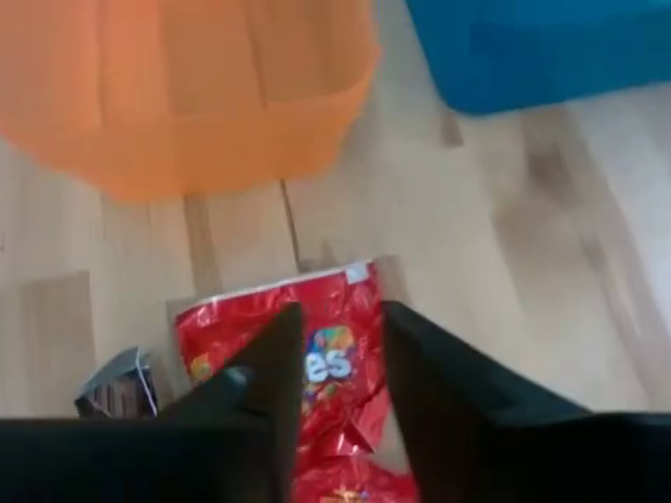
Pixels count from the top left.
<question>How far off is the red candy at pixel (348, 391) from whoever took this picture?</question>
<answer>Approx. 0.173m</answer>
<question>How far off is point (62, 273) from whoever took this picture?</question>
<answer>Approx. 0.186m</answer>
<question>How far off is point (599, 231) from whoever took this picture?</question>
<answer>Approx. 0.204m</answer>
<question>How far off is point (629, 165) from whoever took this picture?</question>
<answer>Approx. 0.214m</answer>
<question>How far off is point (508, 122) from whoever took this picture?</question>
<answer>Approx. 0.217m</answer>
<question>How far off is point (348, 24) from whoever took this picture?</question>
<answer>Approx. 0.172m</answer>
